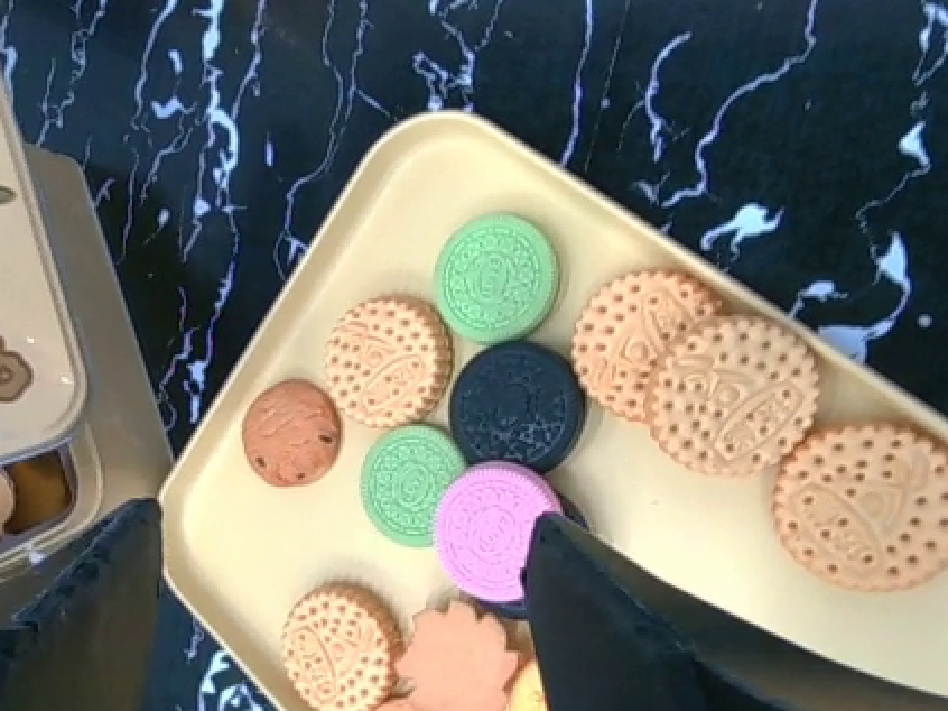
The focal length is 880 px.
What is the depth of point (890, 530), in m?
0.238
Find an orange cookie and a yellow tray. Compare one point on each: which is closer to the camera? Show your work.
Orange cookie: pixel (870, 499), depth ≈ 24.1 cm
Yellow tray: pixel (249, 543), depth ≈ 35.8 cm
Compare the depths: 24.1 < 35.8
Closer to the camera: orange cookie
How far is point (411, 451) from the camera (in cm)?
31.4
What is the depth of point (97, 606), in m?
0.115
